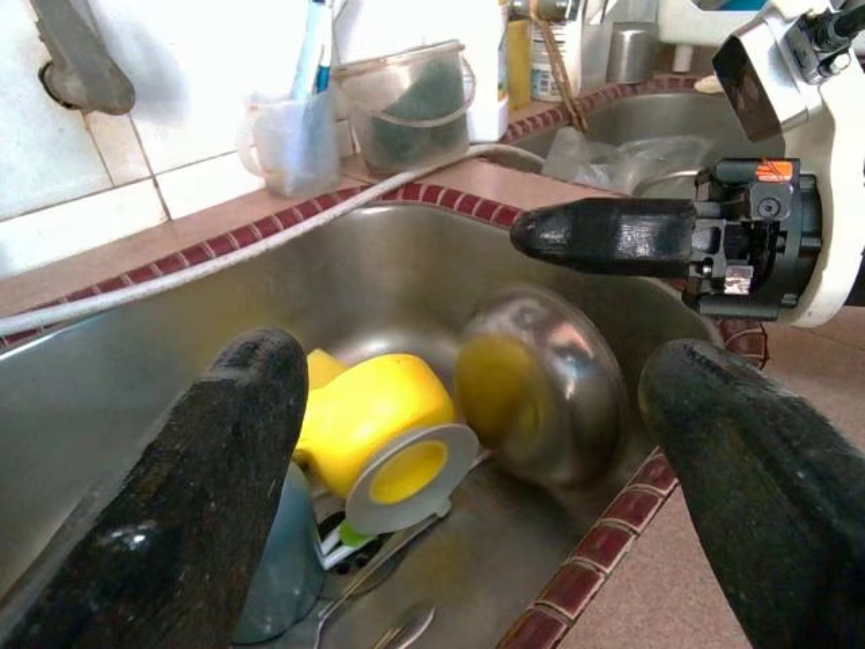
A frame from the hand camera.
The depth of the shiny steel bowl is 31.2 centimeters.
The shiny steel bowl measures 11.6 centimeters across.
